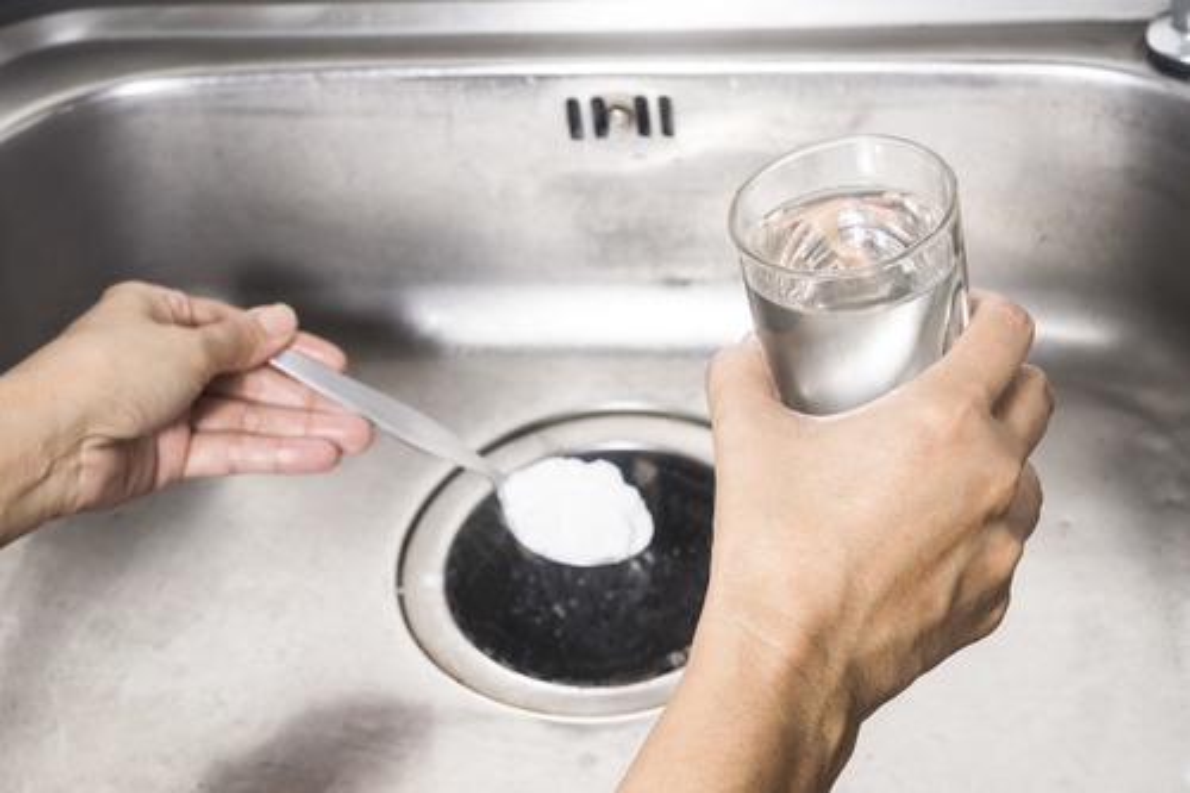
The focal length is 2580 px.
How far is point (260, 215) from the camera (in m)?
1.00
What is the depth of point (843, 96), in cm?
92.6
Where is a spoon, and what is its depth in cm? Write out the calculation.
Location: (527, 494)
Edges: (270, 360), (646, 546)
Size in pixels = sqrt((646 - 270)**2 + (546 - 360)**2) = 419 px
True size ~ 14.8 cm
Distance = focal length * true size / size in pixels = 2580 * 14.8 / 419 = 91.1 cm
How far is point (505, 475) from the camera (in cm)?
92.4
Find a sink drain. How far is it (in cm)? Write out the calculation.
Location: (560, 603)
Edges: (434, 660), (712, 484)
Size in pixels = sqrt((712 - 434)**2 + (660 - 484)**2) = 329 px
True size ~ 11.4 cm
Distance = focal length * true size / size in pixels = 2580 * 11.4 / 329 = 89.4 cm
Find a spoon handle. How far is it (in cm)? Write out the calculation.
Location: (384, 413)
Edges: (277, 356), (503, 477)
Size in pixels = sqrt((503 - 277)**2 + (477 - 356)**2) = 256 px
True size ~ 9.2 cm
Distance = focal length * true size / size in pixels = 2580 * 9.2 / 256 = 92.7 cm
